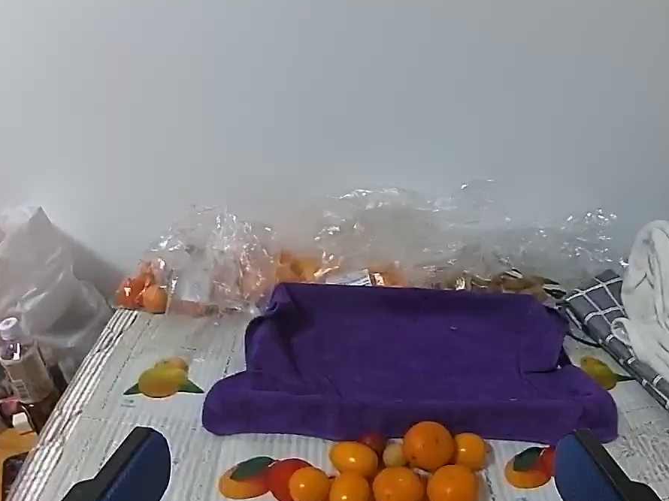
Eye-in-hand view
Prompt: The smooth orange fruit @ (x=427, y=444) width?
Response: roughly 3.9 centimeters

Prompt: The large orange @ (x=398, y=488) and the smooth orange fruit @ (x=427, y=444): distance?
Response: They're about 4.3 centimeters apart.

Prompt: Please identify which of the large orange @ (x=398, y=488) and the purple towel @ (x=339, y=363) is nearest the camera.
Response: The large orange.

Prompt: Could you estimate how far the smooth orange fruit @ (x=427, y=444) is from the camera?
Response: It's roughly 35.2 centimeters from the lens.

